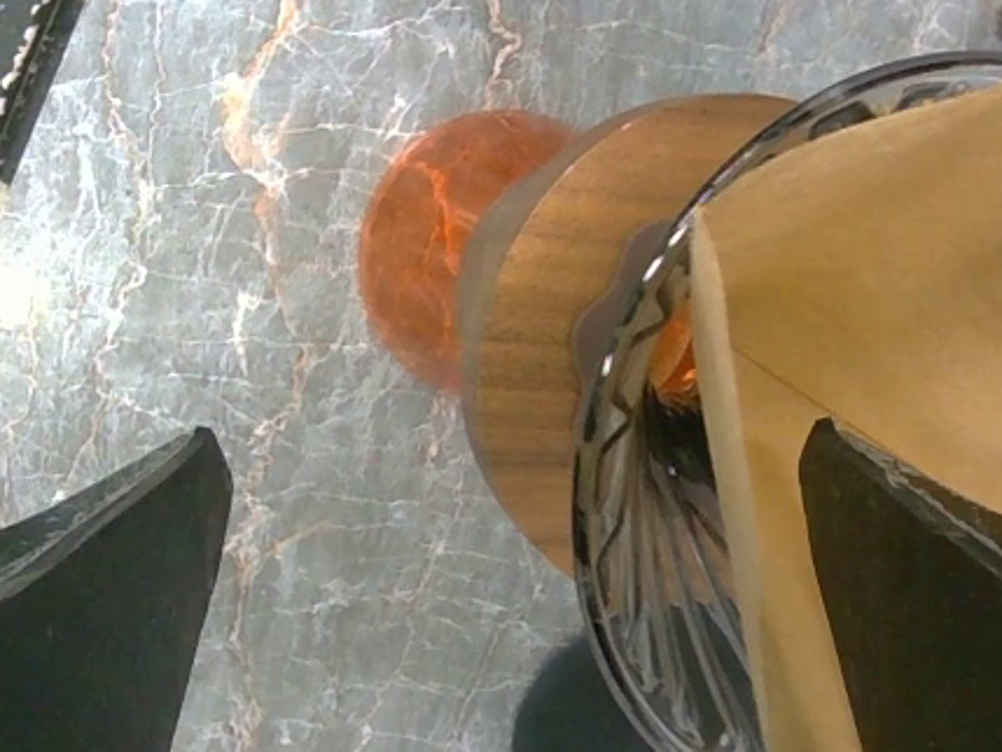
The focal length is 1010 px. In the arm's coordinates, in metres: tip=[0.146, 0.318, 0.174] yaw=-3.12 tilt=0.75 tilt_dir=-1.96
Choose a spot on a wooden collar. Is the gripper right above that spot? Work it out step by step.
Wooden collar: pixel (554, 300)
Where the gripper would land: (453, 399)
Gap right in the image: about 0.017 m
Gap up in the image: about 0.018 m
Image right, in the arm's axes = (cos(yaw), sin(yaw)) = (cos(-3.12), sin(-3.12)) = (-1.000, -0.022)
Image up, in the arm's axes = (-sin(yaw), cos(yaw)) = (0.022, -1.000)
Move = gap right * image right + gap up * image up = 0.017 * (-1.000, -0.022) + 0.018 * (0.022, -1.000) = (-0.017, -0.018) m
Goal = tip + move = (0.146, 0.318) + (-0.017, -0.018) = (0.129, 0.300) m
Distance to move = sqrt((-0.017)^2 + (-0.018)^2) = 0.025 m
Lined up (within 0.02 m)? 0.025 >= 0.02, so no
